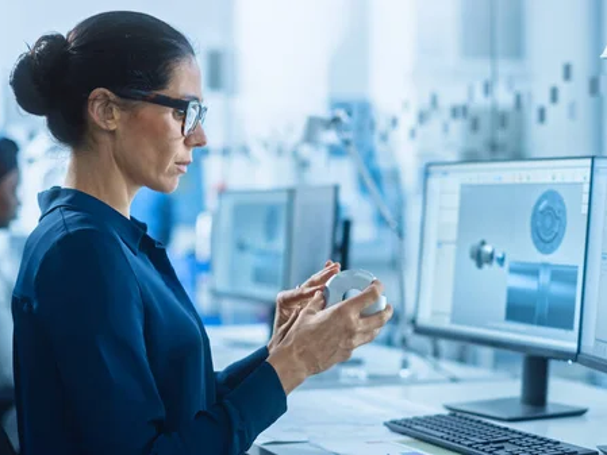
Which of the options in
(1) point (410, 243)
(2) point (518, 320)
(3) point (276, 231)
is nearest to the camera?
(2) point (518, 320)

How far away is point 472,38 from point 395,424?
6.44ft

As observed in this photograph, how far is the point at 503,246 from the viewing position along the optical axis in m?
1.97

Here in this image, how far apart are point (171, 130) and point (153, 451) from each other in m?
0.46

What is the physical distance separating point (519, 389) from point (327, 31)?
9.09ft

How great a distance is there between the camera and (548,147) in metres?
2.77

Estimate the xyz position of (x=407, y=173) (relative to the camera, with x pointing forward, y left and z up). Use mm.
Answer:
(3514, -359, 186)

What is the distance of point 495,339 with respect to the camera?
1981 millimetres

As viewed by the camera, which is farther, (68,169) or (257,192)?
(257,192)

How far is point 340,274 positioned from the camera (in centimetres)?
153

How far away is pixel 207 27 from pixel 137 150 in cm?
374

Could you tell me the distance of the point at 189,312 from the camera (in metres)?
1.47

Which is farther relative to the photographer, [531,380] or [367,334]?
[531,380]

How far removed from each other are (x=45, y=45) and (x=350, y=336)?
0.60 metres

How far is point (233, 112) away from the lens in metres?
4.94

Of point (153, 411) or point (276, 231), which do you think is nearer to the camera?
point (153, 411)

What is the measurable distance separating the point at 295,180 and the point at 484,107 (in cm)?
123

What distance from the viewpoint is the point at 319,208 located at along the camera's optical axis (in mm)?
2828

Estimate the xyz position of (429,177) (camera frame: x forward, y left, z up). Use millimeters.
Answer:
(2181, -269, 107)

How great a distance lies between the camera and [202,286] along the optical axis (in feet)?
16.5

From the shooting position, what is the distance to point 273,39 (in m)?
4.79

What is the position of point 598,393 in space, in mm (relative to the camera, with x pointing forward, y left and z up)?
(2195, -636, -359)

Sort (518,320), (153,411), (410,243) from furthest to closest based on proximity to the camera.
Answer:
(410,243) → (518,320) → (153,411)
